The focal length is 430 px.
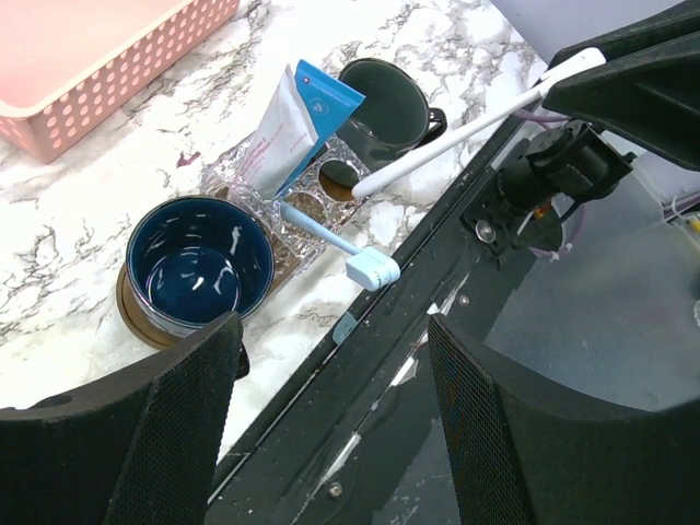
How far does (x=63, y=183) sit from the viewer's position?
0.350 meters

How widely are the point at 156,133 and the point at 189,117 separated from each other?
1.45 inches

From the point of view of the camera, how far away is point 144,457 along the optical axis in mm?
80

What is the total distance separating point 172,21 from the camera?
1.171 ft

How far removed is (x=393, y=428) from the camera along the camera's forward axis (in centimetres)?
41.0

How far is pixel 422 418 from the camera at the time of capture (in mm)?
426

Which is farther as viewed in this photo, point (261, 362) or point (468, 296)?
point (468, 296)

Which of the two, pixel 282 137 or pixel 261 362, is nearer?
pixel 282 137

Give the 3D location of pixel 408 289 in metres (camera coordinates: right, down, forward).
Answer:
(0.059, 0.023, 0.466)

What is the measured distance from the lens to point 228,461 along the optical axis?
1.129ft

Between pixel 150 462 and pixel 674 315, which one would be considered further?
pixel 674 315

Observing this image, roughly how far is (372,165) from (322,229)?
111mm

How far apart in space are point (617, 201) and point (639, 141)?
0.553 meters

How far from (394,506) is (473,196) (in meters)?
0.367

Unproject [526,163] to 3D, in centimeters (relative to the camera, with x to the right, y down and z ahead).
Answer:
(20.9, -12.6, 51.6)

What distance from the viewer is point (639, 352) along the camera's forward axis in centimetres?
59.2

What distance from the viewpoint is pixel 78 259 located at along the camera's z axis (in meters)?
0.339
